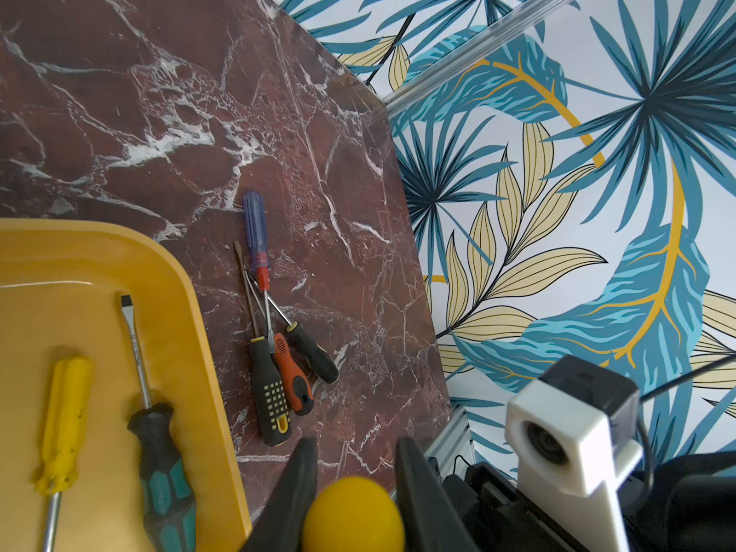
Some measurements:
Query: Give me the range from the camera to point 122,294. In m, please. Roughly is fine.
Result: approx. 0.22 m
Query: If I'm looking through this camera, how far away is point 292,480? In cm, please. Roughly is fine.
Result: approx. 7 cm
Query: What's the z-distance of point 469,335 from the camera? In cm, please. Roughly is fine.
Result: approx. 74 cm
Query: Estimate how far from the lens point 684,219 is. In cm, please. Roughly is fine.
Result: approx. 54 cm
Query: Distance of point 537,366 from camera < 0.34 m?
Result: no
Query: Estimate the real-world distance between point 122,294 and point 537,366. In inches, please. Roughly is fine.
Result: approx. 28 in
